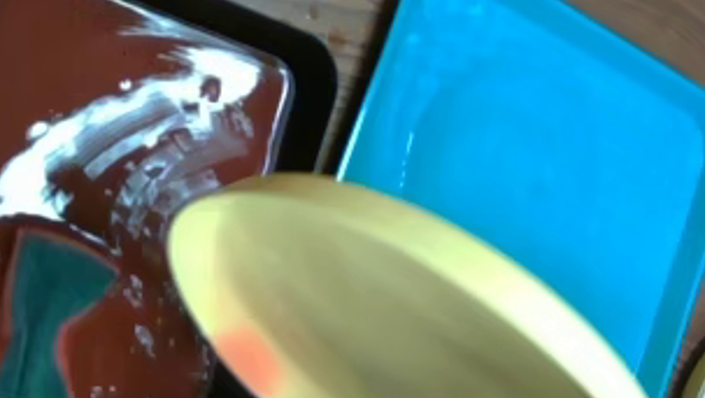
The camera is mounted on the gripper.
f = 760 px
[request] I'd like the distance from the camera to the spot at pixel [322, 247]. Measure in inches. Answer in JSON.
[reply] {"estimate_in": 9.5}
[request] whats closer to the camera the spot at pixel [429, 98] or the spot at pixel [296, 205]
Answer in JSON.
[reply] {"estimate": "spot at pixel [296, 205]"}
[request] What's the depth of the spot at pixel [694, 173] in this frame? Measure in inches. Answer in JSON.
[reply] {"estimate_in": 23.4}
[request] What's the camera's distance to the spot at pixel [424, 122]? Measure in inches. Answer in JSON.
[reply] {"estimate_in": 18.6}
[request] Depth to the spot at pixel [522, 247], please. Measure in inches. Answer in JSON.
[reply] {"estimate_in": 20.4}
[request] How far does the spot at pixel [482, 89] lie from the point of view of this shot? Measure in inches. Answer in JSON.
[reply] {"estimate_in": 19.5}
